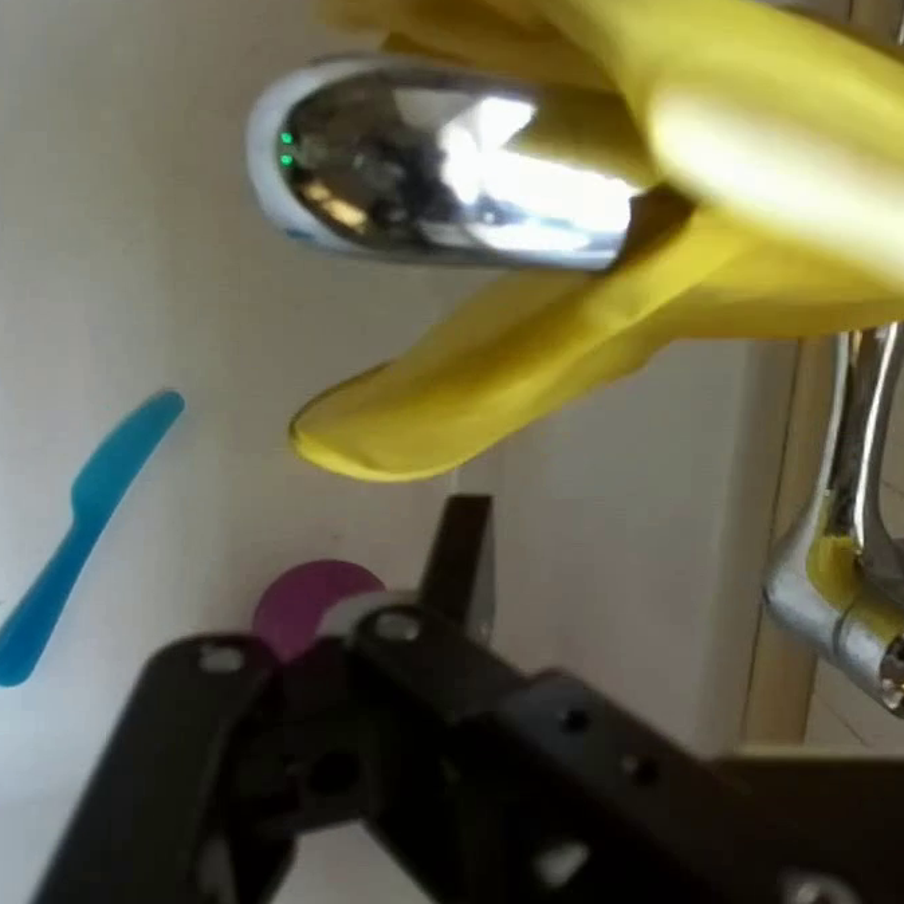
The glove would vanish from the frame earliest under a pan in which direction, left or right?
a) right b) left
b)

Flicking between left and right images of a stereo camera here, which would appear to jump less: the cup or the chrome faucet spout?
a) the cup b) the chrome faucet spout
a)

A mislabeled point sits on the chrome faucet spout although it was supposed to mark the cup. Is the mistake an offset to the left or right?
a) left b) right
b)

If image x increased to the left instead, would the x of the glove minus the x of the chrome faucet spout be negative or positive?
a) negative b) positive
a)

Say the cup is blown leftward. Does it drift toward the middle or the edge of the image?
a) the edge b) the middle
a)

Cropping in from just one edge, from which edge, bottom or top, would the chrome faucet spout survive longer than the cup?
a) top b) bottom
b)

